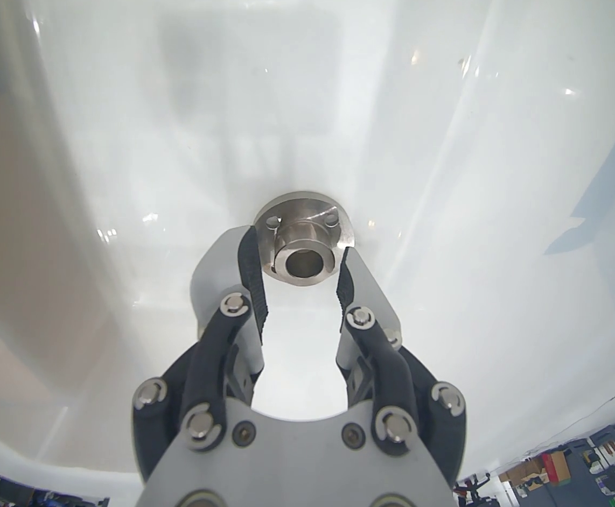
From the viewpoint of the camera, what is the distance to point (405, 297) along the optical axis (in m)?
0.185

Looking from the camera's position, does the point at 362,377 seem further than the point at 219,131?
No

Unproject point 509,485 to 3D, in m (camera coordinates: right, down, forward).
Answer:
(3.171, 3.630, 3.708)

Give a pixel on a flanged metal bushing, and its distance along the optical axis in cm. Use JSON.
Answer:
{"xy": [302, 261], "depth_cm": 13.1}

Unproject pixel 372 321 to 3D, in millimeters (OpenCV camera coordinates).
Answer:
(22, 23, 89)

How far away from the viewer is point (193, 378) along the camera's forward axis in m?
0.069

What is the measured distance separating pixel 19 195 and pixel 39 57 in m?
0.053

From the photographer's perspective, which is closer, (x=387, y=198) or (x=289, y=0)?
(x=289, y=0)

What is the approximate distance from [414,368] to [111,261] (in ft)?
0.523

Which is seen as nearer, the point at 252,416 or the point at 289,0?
the point at 252,416

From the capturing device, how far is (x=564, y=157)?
131 millimetres

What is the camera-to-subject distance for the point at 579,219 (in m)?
0.160

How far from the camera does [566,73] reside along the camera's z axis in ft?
0.351

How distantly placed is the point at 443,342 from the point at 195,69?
0.257 metres

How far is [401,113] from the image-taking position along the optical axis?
0.113 m

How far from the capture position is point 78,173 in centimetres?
11.1

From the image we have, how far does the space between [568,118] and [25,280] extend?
254 millimetres

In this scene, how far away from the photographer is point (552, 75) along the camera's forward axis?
0.352 feet
